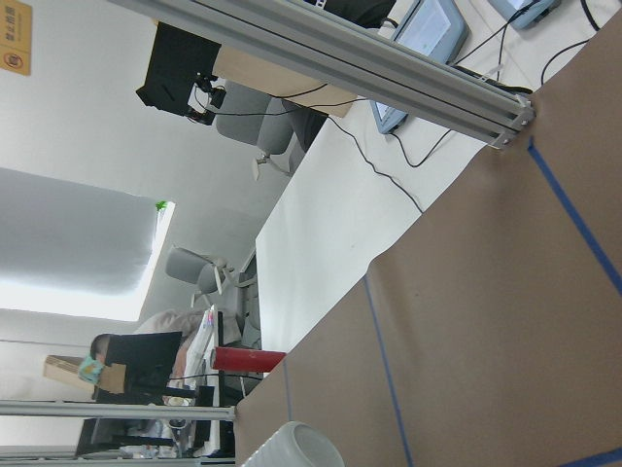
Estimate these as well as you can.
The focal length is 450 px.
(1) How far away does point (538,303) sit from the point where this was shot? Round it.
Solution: The depth is 52 cm.
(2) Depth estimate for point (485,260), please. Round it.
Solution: About 61 cm.
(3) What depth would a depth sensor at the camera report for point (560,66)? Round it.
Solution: It's about 67 cm away.
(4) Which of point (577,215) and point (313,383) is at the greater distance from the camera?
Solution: Point (313,383) is the farther one.
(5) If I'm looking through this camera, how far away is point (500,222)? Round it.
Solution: Point (500,222) sits about 60 cm away.
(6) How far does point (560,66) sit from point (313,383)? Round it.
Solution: ~75 cm
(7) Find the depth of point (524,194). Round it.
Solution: Approximately 57 cm.
